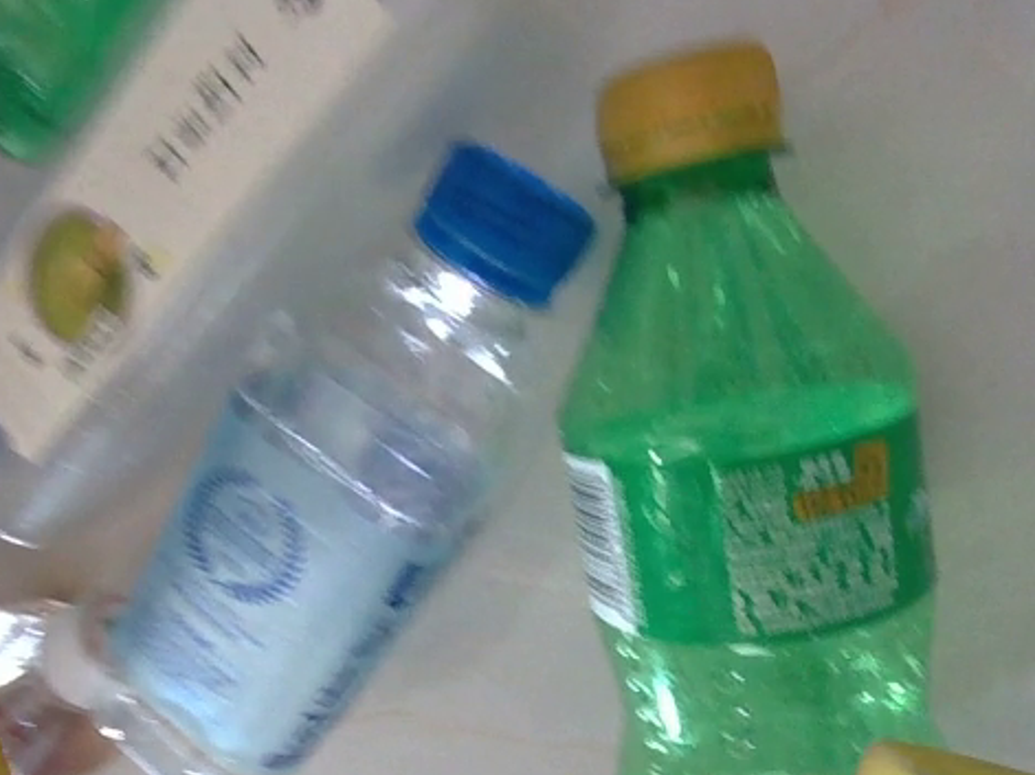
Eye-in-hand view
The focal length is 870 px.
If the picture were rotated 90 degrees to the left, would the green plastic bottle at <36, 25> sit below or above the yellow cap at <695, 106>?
Below

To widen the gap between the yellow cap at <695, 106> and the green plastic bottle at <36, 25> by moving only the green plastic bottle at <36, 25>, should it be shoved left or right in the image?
Left

